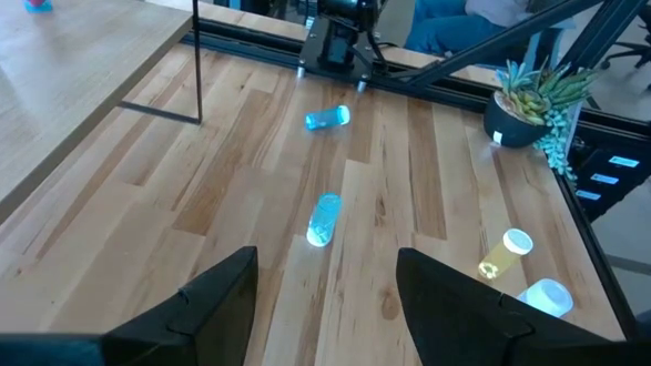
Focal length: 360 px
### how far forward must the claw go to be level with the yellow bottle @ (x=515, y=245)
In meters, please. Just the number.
0.218

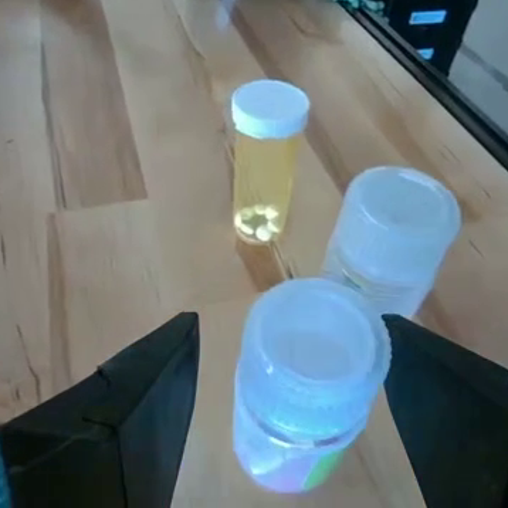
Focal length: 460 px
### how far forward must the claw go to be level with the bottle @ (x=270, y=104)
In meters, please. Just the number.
0.065

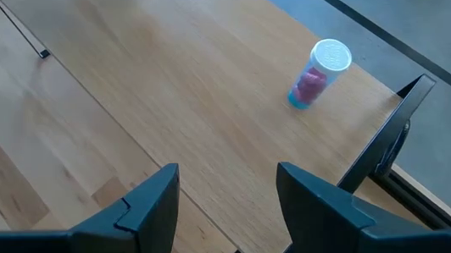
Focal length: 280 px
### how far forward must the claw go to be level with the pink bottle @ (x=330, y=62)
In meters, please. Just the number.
0.093

